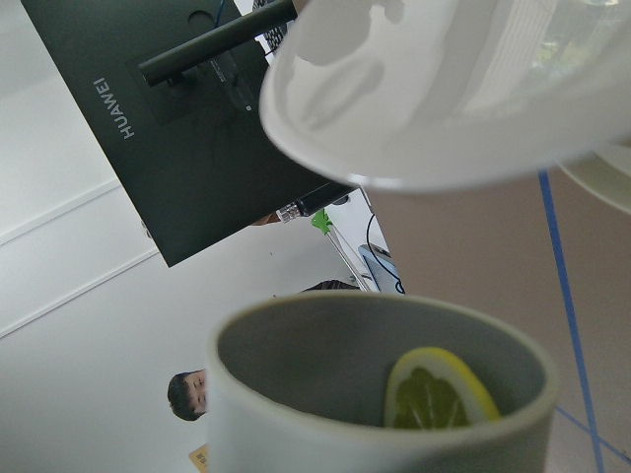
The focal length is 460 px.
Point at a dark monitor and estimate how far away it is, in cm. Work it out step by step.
Pixel: (178, 118)
Endpoints: (99, 144), (264, 52)
Size in pixels = sqrt((264 - 99)**2 + (144 - 52)**2) = 189 px
True size ~ 31.8 cm
Distance = focal length * true size / size in pixels = 460 * 31.8 / 189 = 77.4 cm
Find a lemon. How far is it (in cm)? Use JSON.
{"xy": [438, 393], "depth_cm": 13.4}
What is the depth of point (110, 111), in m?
0.74
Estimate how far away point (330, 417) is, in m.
0.15
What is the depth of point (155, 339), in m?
2.70
